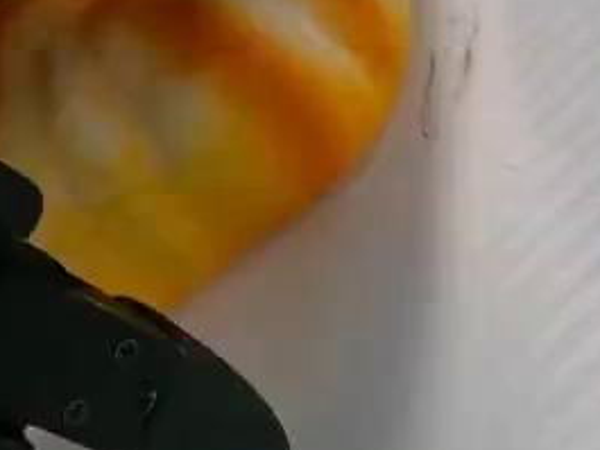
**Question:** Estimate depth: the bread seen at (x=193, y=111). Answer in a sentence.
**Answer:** Along the camera's viewing axis, the bread seen at (x=193, y=111) is 13.1 cm out.

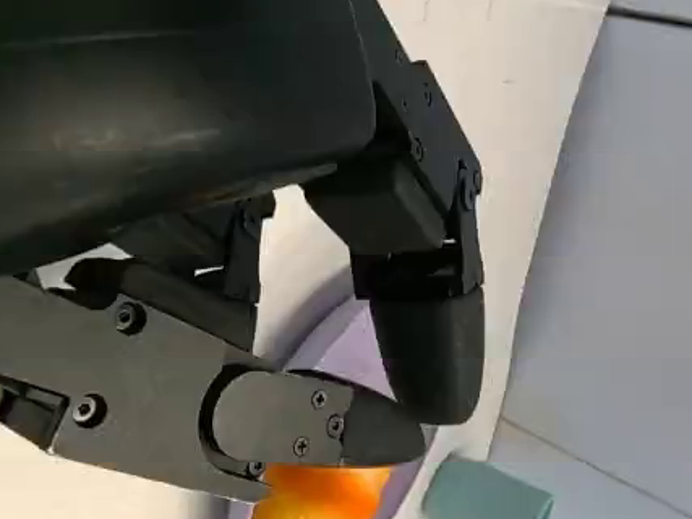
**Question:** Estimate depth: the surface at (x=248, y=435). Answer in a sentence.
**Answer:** Along the camera's viewing axis, the surface at (x=248, y=435) is 10.7 cm out.

